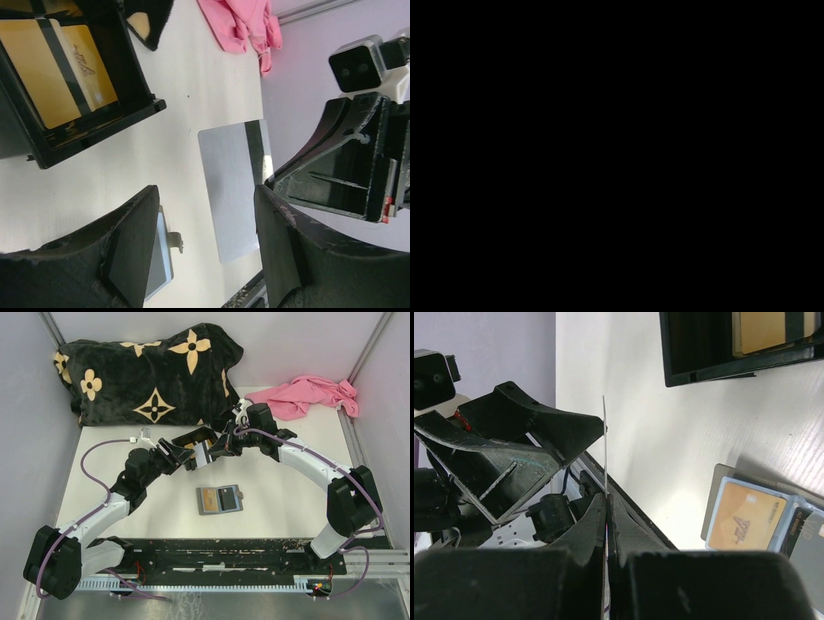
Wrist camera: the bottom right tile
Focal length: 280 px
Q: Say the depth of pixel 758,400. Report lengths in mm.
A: 265 mm
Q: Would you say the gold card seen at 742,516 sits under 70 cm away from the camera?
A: yes
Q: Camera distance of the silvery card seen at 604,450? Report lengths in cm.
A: 53.4 cm
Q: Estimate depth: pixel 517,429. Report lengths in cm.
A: 25.4 cm
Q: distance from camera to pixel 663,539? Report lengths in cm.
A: 45.4 cm
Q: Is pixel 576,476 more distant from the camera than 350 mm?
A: yes
